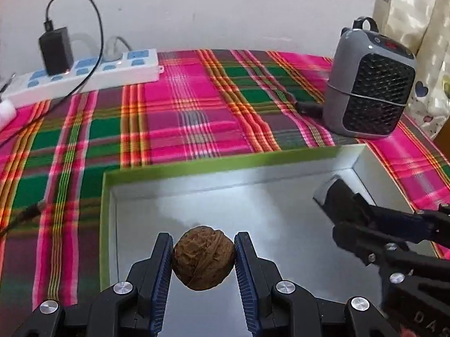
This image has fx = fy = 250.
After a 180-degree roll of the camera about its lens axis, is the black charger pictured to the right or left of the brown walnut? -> right
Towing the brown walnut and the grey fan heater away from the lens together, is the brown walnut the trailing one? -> yes
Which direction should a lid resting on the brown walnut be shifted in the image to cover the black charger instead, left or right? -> left
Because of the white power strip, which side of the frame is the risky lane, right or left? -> left
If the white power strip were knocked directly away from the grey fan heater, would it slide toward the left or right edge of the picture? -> left
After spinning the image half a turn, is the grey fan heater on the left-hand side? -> yes
